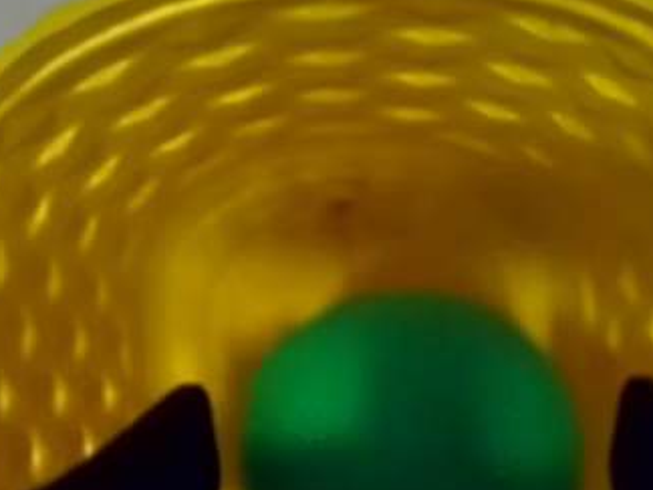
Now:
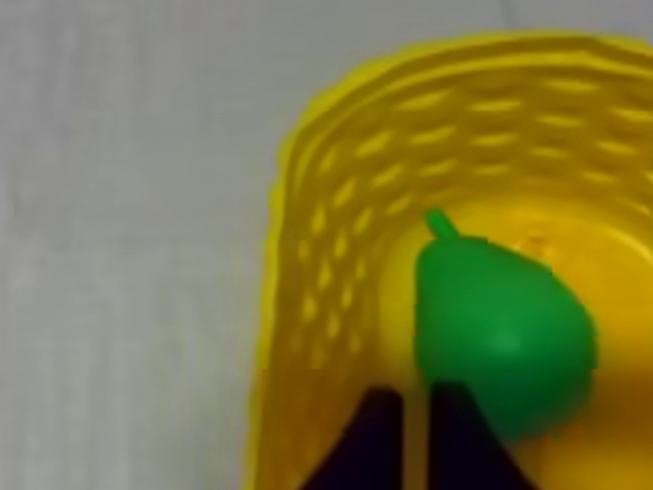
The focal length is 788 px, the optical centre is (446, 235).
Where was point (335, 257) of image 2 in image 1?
[48, 299]
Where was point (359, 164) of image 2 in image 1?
[44, 176]
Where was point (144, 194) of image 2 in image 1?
out of view
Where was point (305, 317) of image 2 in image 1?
[2, 410]
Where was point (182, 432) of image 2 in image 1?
out of view
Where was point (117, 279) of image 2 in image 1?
out of view
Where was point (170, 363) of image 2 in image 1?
out of view
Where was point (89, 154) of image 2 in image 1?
out of view
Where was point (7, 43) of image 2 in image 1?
out of view
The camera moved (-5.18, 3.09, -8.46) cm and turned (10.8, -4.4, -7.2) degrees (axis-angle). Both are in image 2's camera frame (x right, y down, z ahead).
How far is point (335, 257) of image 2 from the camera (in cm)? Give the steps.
Same point in image 1: (48, 299)
Lens distortion: too large to triangulate
Depth by eye ≈ 26.3 cm
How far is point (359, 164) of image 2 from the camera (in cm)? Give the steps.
Same point in image 1: (44, 176)
Lens distortion: too large to triangulate
Depth by eye ≈ 26.2 cm
